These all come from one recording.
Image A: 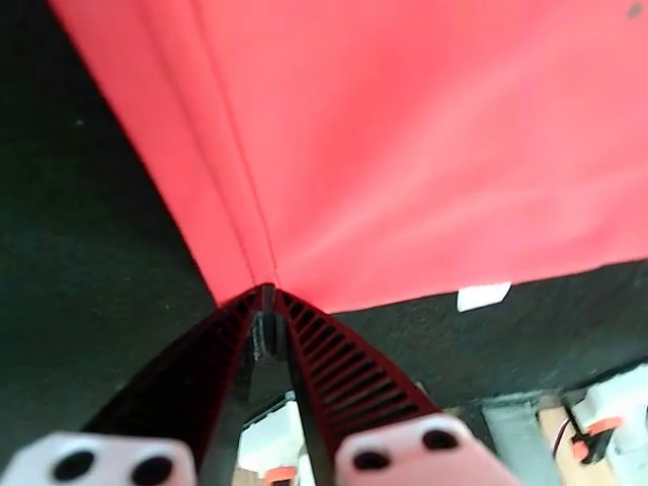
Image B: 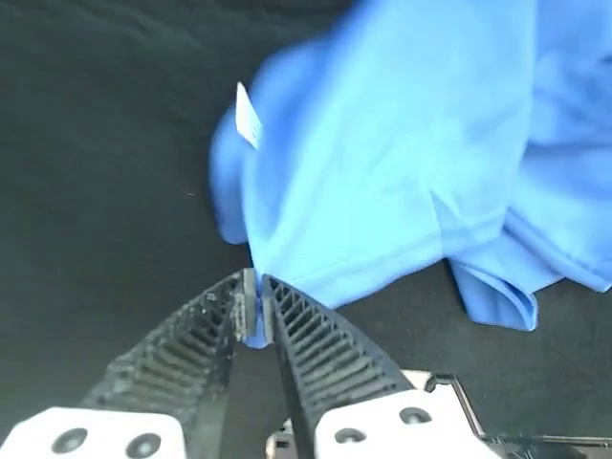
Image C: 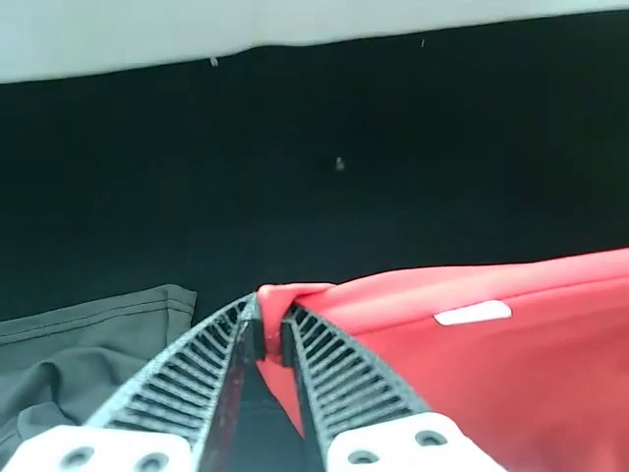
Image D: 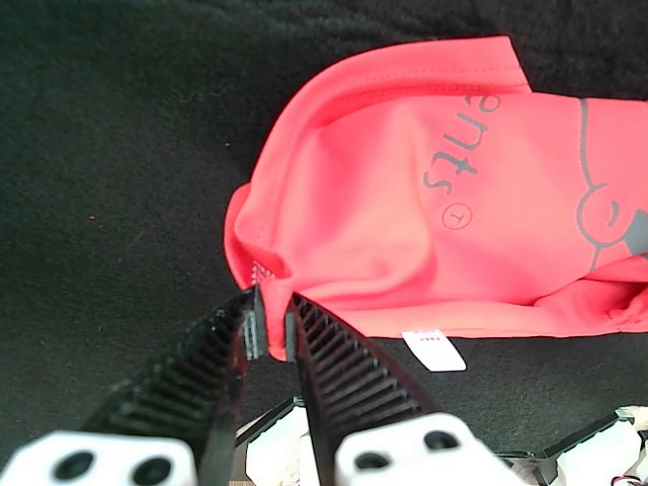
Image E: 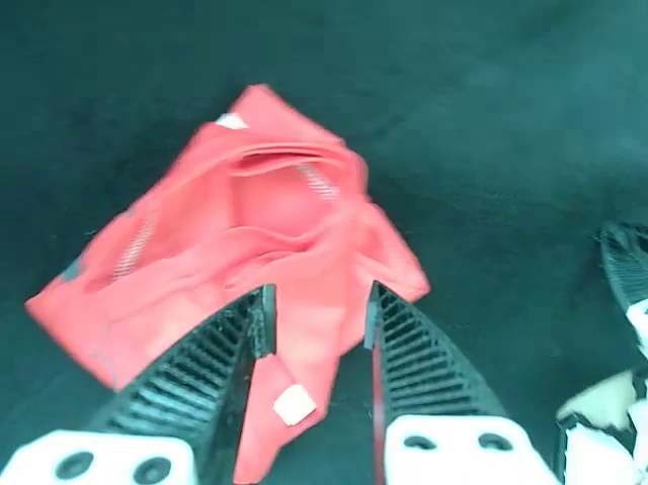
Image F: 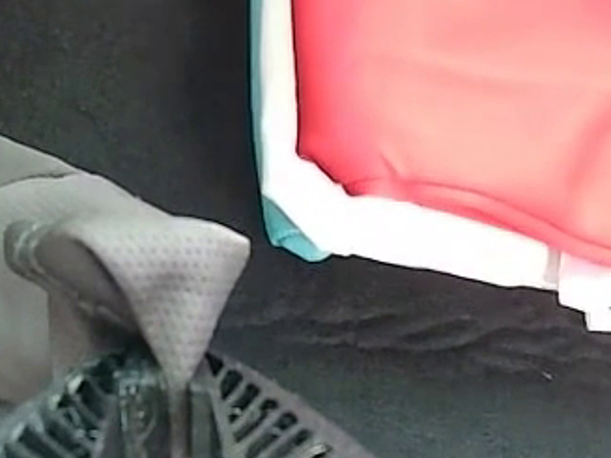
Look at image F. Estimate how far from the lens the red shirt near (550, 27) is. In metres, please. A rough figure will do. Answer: 0.24
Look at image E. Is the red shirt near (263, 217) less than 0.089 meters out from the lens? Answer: no
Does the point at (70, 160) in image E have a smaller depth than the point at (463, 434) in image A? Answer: no
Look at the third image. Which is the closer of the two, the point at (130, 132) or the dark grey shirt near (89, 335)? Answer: dark grey shirt near (89, 335)
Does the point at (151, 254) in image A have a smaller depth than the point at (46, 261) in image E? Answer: yes
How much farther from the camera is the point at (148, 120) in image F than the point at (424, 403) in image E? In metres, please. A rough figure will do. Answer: 0.17
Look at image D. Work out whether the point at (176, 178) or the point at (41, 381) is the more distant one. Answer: point at (41, 381)
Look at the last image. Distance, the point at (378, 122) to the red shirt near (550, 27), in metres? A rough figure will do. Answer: 0.07
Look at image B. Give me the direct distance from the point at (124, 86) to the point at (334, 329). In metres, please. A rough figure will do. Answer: 0.19
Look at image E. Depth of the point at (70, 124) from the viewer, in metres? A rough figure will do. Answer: 0.22
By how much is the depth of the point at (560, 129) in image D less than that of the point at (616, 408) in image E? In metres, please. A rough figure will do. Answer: 0.04
